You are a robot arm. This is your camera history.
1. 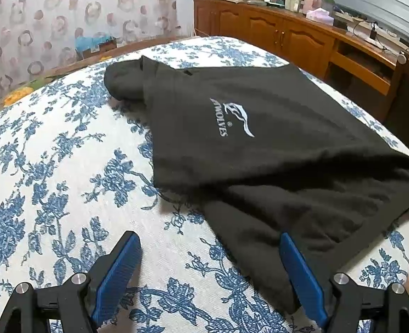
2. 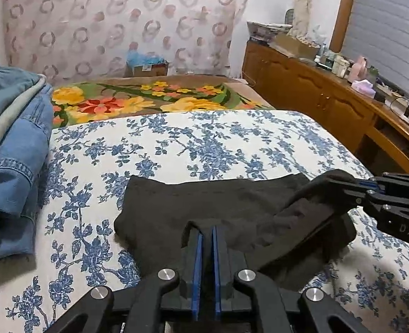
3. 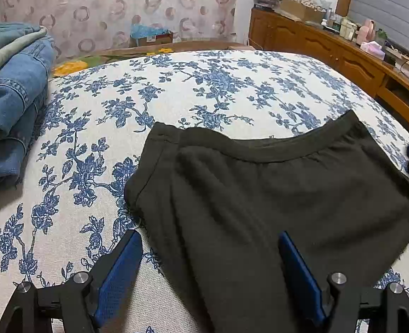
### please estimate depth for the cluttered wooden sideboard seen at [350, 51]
1.010 meters

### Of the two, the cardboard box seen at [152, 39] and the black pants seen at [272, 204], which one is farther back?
the cardboard box

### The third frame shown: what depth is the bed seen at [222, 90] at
0.248 meters

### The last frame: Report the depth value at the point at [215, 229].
0.113 meters

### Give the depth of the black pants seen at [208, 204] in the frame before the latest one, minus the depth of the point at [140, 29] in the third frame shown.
-1.335 meters

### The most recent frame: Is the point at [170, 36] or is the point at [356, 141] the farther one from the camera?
the point at [170, 36]

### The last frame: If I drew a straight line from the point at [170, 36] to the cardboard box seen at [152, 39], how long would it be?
0.151 meters

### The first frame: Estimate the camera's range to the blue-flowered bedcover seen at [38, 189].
0.145 meters

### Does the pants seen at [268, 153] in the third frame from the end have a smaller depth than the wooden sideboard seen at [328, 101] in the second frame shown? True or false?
true

